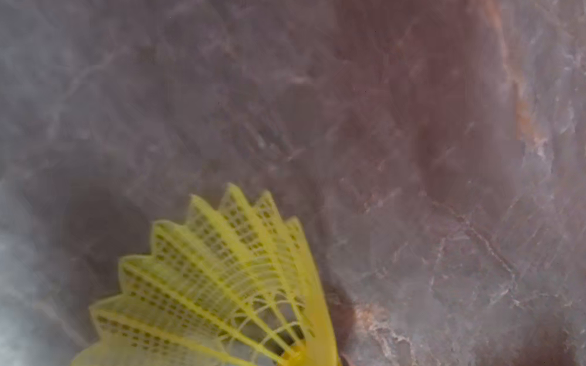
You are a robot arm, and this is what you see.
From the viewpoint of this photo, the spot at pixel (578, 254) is 196 millimeters away.
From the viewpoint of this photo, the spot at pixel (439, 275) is 154 millimeters away.
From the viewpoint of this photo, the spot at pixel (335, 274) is 132 millimeters away.
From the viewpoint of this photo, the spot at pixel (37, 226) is 96 millimeters away.
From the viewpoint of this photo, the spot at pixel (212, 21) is 104 millimeters away.
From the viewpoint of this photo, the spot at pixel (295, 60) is 114 millimeters away.
